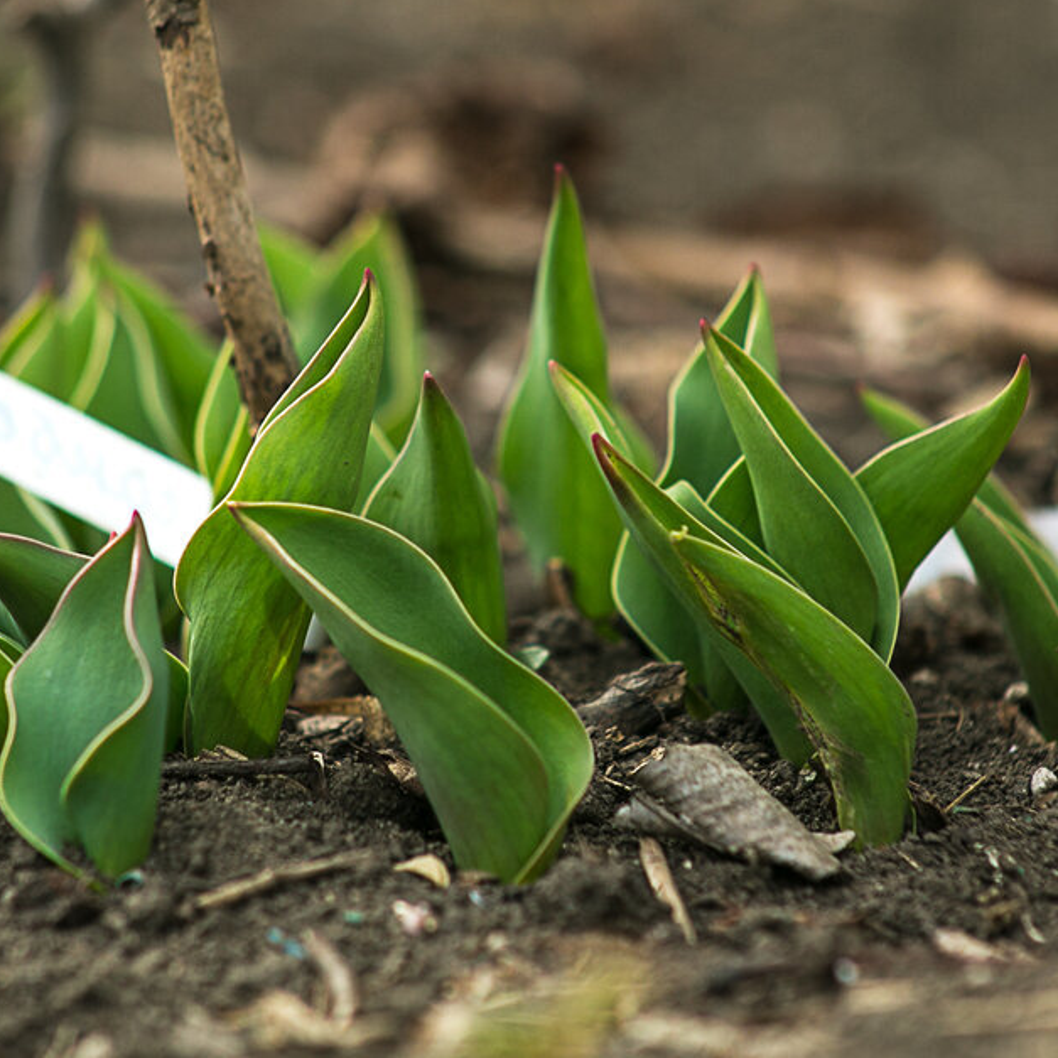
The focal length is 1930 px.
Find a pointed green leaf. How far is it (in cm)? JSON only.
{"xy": [242, 574], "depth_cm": 27.6}
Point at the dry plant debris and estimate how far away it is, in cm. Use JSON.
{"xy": [724, 812], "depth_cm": 27.4}
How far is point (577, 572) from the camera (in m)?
0.35
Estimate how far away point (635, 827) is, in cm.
27.8
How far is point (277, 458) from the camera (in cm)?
27.3
